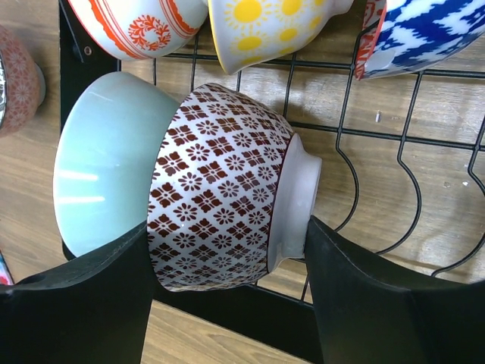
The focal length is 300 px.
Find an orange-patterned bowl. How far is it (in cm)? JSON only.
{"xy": [133, 29], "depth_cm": 15.0}
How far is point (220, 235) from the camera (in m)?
0.117
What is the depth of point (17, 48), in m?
0.255
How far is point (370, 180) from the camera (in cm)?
20.0
